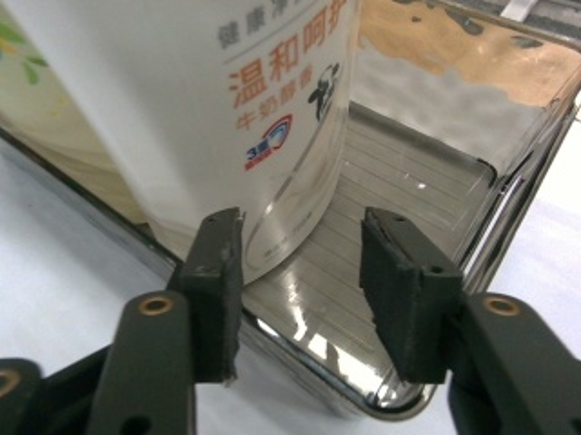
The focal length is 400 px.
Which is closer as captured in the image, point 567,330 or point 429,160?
point 567,330

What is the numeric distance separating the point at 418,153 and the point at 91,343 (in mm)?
192

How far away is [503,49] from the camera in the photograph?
16.8 centimetres

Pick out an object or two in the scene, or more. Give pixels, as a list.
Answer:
- white bottle (229,109)

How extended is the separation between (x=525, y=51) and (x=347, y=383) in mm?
151

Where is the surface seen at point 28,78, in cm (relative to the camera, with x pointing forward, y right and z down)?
(11.0, -7.6, -4.0)

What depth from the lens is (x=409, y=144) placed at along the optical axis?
0.22m

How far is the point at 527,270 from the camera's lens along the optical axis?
0.617ft

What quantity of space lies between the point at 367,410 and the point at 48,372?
151 millimetres

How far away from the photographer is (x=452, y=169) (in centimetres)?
21.4

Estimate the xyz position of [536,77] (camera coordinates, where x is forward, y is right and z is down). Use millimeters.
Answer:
(169, 102, -59)

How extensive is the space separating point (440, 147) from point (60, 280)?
21.1cm

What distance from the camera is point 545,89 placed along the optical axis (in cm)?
17.0

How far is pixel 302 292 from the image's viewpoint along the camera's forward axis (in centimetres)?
18.5

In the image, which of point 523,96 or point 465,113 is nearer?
point 523,96

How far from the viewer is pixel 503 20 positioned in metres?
0.16

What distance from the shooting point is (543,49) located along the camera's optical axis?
0.521 ft

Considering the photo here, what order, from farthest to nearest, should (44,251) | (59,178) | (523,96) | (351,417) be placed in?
1. (44,251)
2. (523,96)
3. (351,417)
4. (59,178)
